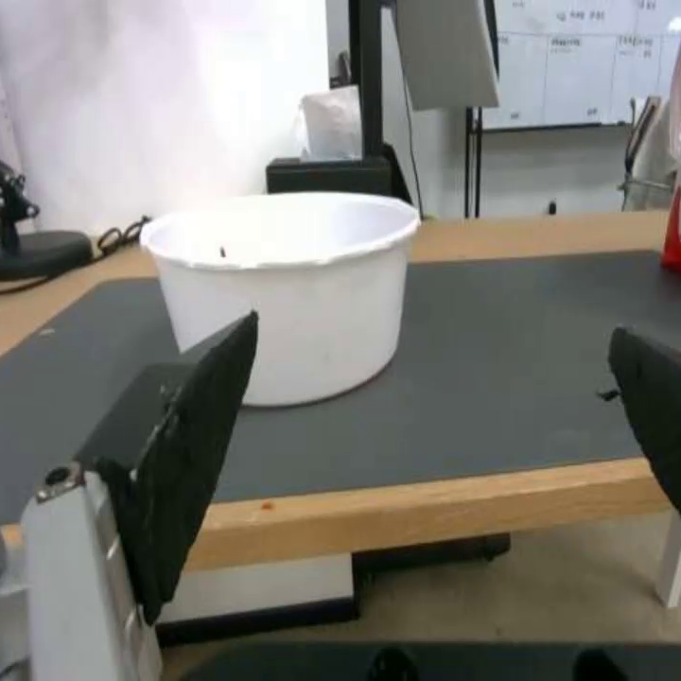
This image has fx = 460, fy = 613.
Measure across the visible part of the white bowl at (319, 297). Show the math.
True size ≈ 18.4 cm
Edge pixels: (167, 308), (404, 291)
Size in the image = √((404 − 167)² + (308 − 291)²) = 238 px
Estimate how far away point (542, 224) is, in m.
0.844
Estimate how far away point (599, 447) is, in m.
0.308
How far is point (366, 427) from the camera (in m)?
0.333
